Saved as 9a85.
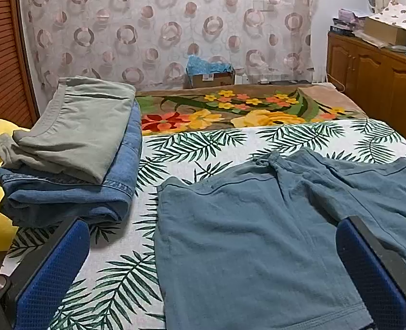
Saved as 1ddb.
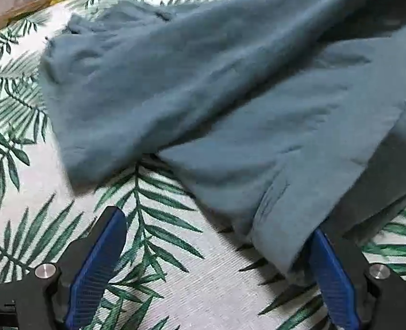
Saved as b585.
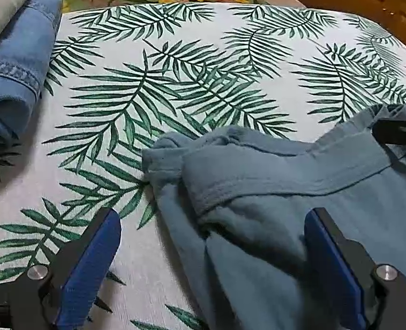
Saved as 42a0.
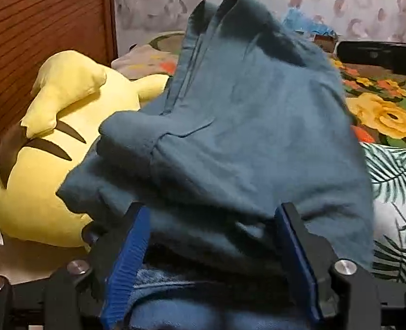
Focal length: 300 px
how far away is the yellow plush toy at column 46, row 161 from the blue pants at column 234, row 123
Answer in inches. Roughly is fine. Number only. 12
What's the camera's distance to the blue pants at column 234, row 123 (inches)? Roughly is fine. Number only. 6
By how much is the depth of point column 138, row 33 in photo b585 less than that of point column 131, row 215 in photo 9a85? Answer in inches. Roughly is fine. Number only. 3
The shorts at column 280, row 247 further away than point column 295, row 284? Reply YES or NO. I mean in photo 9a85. YES
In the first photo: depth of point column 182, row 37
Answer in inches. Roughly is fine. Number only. 79
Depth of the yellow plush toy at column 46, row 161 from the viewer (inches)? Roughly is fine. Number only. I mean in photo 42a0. 14
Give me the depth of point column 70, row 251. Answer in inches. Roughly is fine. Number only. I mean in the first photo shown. 4
